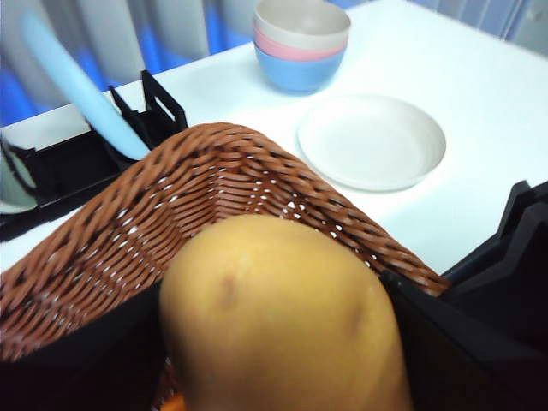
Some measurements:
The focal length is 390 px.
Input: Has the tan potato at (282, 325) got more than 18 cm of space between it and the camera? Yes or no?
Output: No
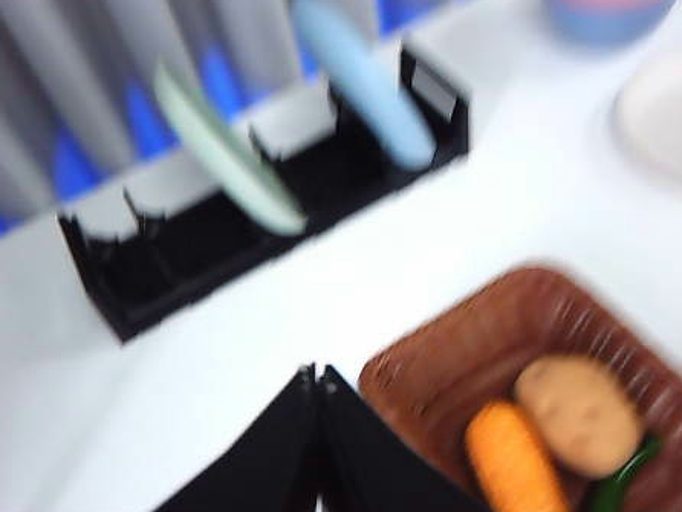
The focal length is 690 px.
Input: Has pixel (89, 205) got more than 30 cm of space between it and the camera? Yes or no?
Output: Yes
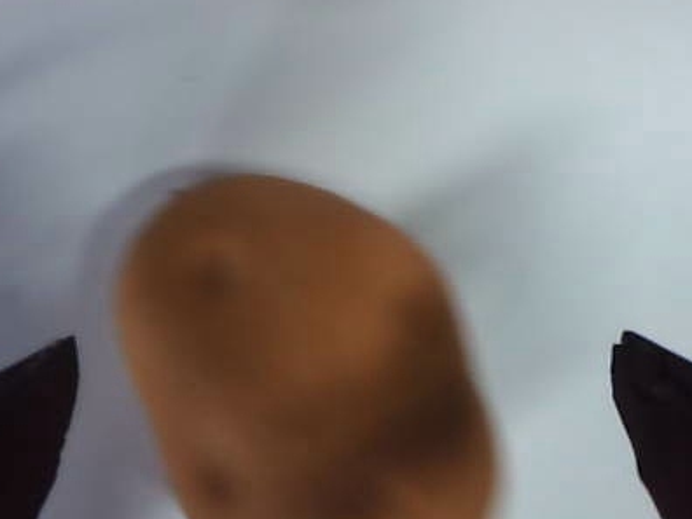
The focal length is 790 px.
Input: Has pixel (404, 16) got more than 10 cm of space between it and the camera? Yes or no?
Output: Yes
